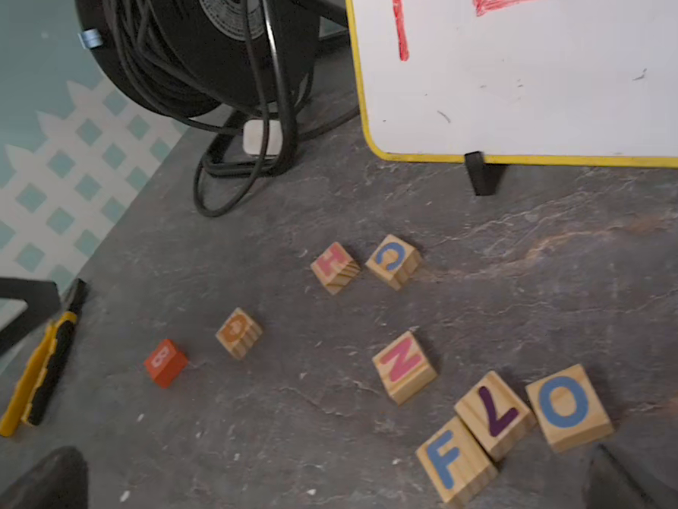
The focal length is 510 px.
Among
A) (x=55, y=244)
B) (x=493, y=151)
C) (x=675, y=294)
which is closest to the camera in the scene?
(x=675, y=294)

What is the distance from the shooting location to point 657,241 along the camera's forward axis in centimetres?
29.6

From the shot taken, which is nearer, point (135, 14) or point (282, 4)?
point (135, 14)

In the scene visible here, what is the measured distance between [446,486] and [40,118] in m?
0.719

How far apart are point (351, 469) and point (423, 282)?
4.90 inches

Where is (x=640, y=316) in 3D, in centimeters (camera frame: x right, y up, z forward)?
(16.2, -3.0, 28.0)

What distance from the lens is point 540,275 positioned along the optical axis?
12.79 inches

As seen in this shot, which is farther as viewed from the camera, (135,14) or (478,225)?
(135,14)

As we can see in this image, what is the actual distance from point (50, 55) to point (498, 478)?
30.03 inches

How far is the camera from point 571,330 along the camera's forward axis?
11.65 inches

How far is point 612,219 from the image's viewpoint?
1.046ft

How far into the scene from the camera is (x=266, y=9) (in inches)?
19.09

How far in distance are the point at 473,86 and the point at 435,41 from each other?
43 millimetres

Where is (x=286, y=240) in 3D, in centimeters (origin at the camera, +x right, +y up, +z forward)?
(-5.0, 1.5, 48.6)

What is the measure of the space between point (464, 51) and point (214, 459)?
32.7 centimetres

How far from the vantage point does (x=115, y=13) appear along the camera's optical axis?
0.485 metres

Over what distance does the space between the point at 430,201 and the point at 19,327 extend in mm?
290

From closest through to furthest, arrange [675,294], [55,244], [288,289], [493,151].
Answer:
[675,294], [493,151], [288,289], [55,244]

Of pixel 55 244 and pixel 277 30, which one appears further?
pixel 55 244

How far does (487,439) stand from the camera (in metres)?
0.274

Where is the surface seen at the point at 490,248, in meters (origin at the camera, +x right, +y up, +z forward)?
(0.105, 0.006, 0.357)

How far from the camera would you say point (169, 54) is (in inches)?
18.50

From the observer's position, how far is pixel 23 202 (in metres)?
0.717
